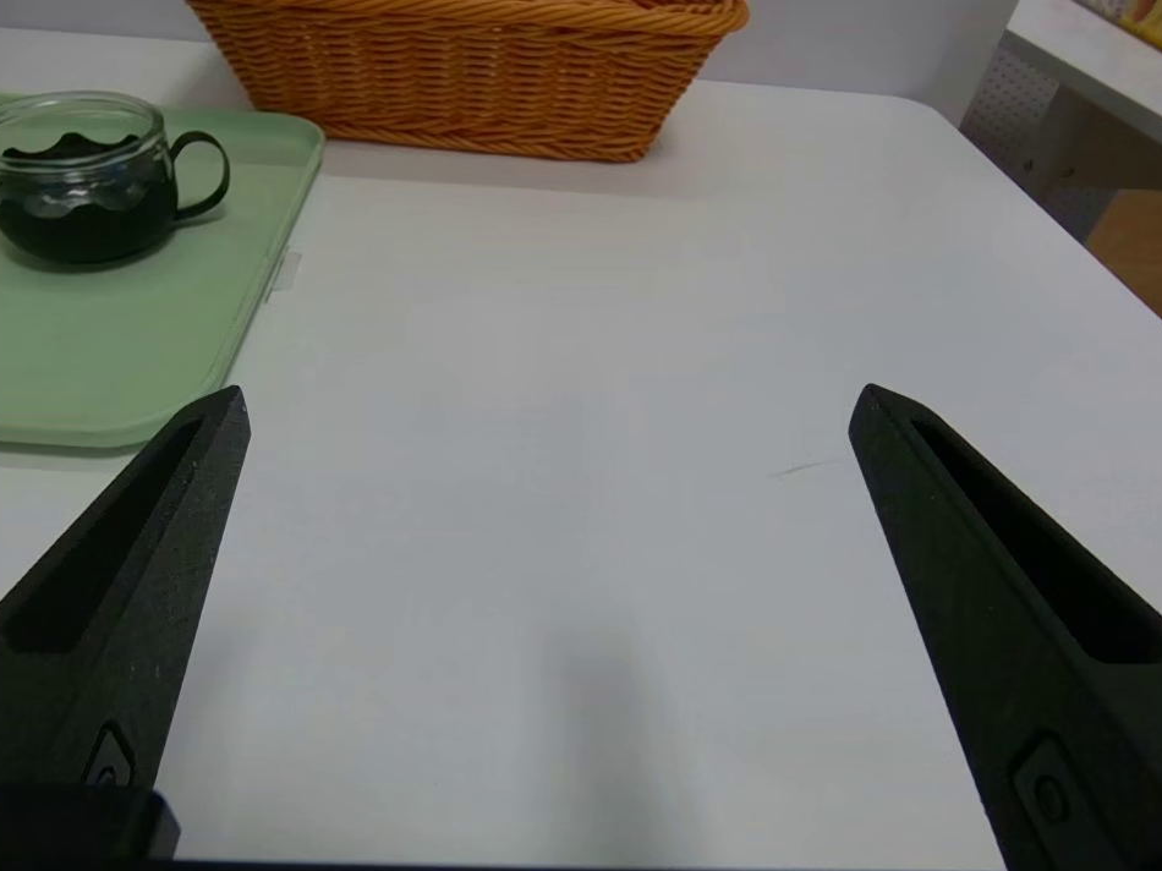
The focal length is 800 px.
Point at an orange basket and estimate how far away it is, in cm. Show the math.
Pixel: (529, 77)
Edge pixels: (241, 80), (690, 80)
Apparent span = 690 − 241 = 449 px
Physical span ≈ 24.1 cm
Distance = focal length × physical span / apparent span = 800 × 24.1 / 449 = 42.9 cm
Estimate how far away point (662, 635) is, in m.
0.22
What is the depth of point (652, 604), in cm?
23.1
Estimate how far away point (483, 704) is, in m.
0.20
